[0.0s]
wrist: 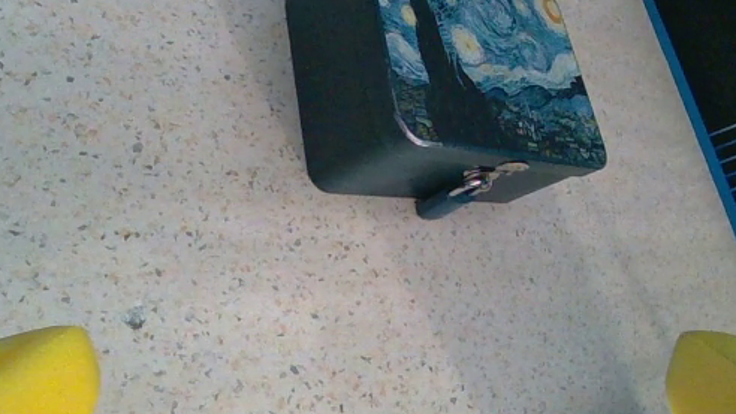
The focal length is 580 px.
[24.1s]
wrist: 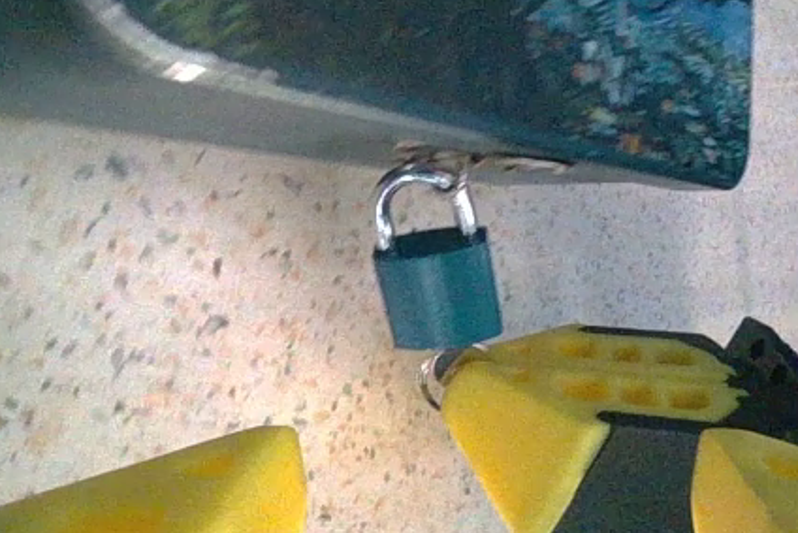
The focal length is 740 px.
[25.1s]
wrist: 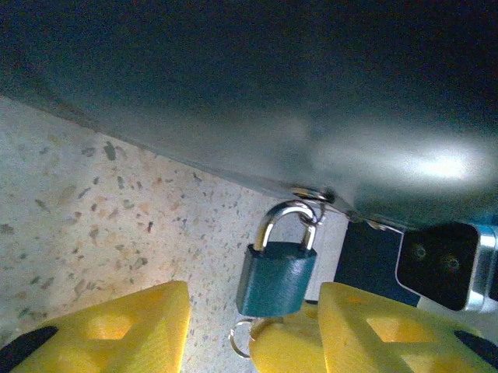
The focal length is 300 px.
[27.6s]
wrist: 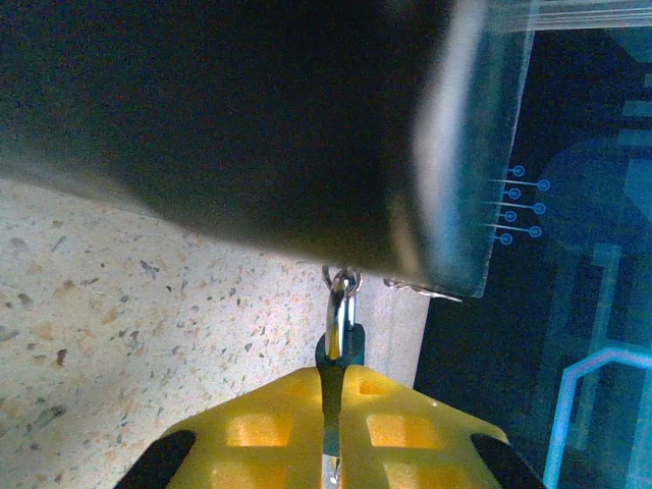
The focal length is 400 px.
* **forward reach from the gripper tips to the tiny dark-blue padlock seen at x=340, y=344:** 0.7 centimetres
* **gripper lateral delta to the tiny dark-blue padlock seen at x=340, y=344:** right by 0.2 centimetres
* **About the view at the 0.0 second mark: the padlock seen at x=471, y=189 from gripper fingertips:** 23.7 centimetres
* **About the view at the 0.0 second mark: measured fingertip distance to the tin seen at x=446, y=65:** 20.8 centimetres
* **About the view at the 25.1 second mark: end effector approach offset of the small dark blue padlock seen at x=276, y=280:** 0.5 centimetres
